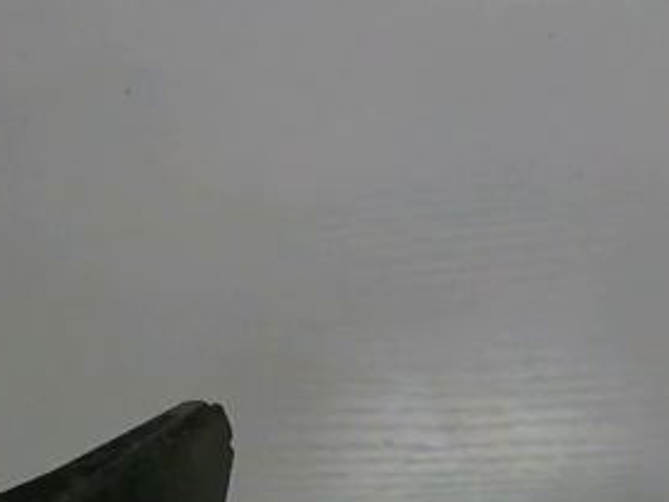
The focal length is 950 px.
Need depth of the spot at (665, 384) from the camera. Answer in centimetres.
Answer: 27.2 centimetres
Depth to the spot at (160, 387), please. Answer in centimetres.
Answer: 30.4 centimetres
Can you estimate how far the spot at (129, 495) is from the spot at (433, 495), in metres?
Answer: 0.176 metres
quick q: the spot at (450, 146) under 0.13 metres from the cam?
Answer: no
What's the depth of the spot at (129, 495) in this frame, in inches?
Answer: 4.6 inches
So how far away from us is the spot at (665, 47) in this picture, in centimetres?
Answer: 29.9 centimetres
